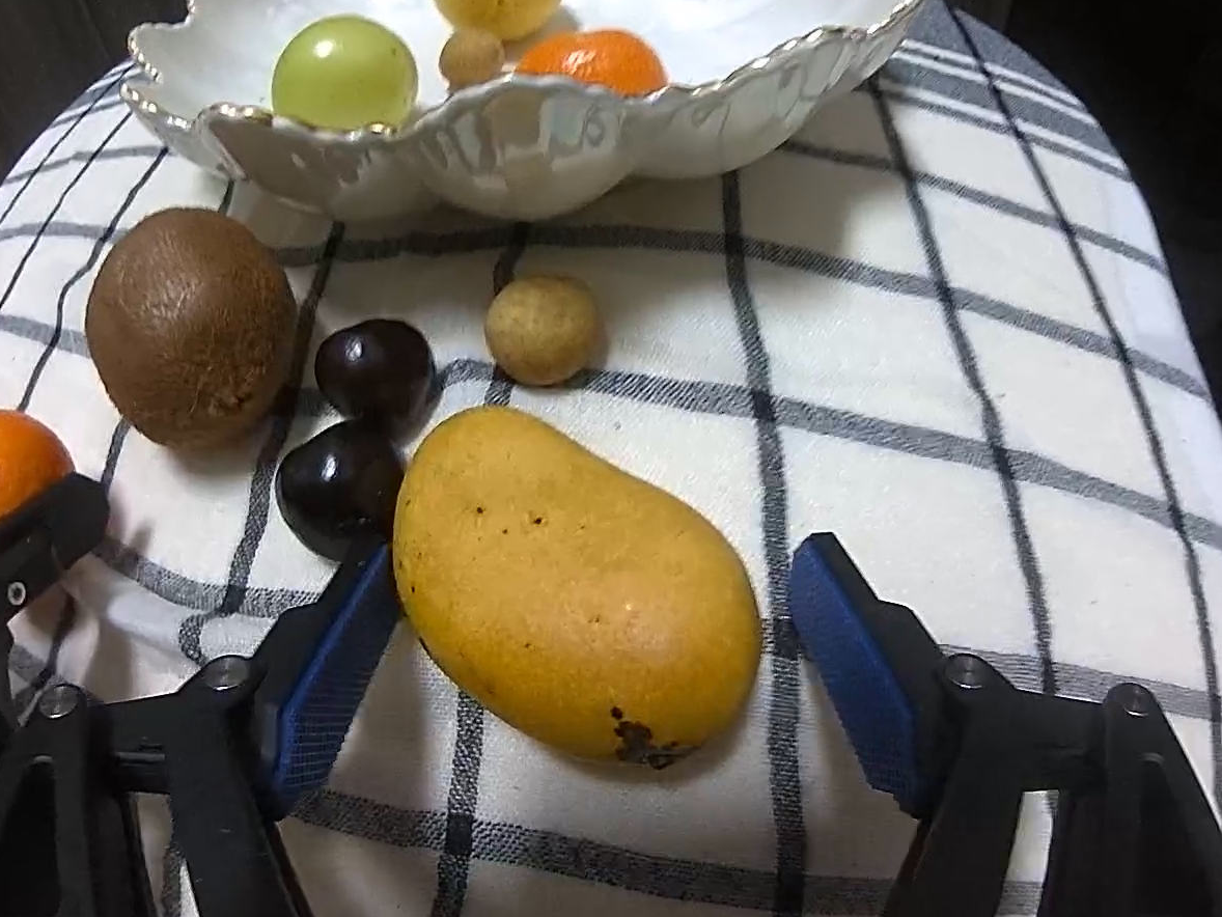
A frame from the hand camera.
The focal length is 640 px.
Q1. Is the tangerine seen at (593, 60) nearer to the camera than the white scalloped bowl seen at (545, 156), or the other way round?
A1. The white scalloped bowl.

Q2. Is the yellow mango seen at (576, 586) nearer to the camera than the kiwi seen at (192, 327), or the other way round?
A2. The yellow mango.

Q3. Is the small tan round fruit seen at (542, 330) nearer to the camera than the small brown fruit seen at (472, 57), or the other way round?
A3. The small tan round fruit.

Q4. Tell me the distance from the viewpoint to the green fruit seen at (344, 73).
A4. 16.4cm.

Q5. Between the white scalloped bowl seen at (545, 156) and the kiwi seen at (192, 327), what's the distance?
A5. 8.4cm.

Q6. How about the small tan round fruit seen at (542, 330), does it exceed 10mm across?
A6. Yes.

